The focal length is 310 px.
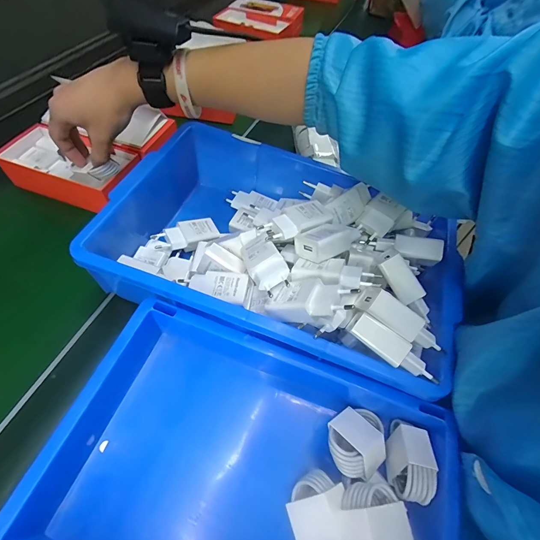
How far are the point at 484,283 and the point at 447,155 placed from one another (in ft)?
0.417

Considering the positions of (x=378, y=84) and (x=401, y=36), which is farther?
(x=401, y=36)

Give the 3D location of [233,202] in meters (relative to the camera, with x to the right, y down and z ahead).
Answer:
(-0.053, -0.097, 0.445)

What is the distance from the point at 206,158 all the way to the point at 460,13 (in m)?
0.643

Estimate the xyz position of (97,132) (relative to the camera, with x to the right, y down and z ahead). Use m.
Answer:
(-0.199, -0.158, 0.356)

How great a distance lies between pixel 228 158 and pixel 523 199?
0.337 meters

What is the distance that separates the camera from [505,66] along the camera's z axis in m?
0.180

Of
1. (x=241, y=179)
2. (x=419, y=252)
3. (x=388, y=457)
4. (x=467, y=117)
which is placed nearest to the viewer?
(x=467, y=117)

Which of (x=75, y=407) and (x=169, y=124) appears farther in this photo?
(x=169, y=124)

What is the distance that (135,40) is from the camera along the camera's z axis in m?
0.292

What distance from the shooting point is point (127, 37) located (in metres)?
0.292

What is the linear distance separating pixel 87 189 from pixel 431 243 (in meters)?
0.431

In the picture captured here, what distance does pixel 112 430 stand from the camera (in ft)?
0.925

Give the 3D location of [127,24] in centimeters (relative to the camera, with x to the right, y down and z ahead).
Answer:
(-13.0, -22.3, 28.4)

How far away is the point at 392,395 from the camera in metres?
0.268

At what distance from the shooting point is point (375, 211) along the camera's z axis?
33.6cm

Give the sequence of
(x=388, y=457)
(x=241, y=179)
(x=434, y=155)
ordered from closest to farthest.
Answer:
(x=434, y=155) < (x=388, y=457) < (x=241, y=179)

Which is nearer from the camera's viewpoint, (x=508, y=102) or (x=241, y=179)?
(x=508, y=102)

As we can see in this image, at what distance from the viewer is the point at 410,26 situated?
0.796m

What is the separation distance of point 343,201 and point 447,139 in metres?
0.140

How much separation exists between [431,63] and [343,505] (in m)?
0.345

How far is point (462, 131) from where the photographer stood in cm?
22.1

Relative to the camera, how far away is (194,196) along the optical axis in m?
0.469
